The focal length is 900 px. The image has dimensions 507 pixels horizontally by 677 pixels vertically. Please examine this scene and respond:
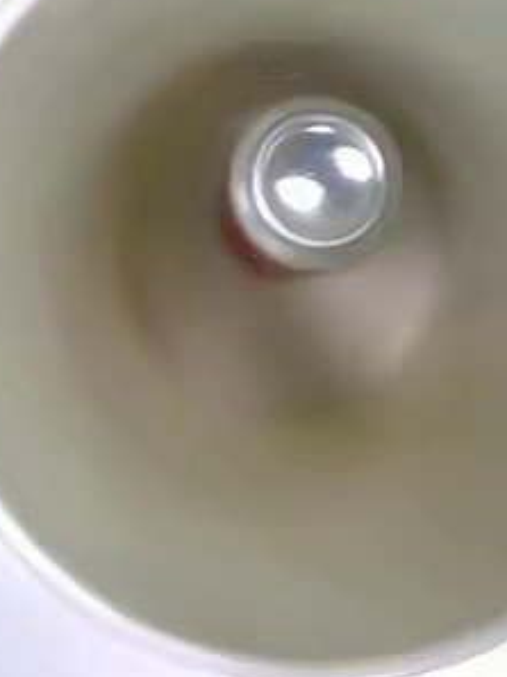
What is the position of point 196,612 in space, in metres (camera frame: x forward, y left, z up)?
(0.249, 0.015, -0.074)

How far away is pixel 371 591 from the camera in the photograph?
268mm

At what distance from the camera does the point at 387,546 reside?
11.38 inches

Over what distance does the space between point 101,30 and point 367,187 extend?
0.134m

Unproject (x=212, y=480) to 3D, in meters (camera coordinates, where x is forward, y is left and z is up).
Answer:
(0.330, 0.015, -0.051)

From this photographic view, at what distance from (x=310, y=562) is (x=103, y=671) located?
221mm

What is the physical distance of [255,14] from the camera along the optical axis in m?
0.286

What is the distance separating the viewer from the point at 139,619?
0.768ft

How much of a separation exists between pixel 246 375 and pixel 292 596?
141 mm

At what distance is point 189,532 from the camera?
0.290 metres

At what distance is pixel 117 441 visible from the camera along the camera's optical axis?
310mm

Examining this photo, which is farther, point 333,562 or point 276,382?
point 276,382

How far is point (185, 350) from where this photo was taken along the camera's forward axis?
384 mm

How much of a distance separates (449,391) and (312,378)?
0.233 ft

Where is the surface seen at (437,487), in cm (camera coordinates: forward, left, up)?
(31.0, -6.3, -5.1)

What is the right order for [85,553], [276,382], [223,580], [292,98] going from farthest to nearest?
[276,382] > [292,98] > [223,580] > [85,553]

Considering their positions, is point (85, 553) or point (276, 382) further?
point (276, 382)

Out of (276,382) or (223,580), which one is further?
(276,382)

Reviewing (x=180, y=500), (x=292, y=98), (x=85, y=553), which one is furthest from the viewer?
(x=292, y=98)

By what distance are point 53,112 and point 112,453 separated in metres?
0.112

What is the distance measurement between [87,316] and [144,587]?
0.114 metres

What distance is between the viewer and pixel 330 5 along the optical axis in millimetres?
280

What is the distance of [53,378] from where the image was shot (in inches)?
11.46
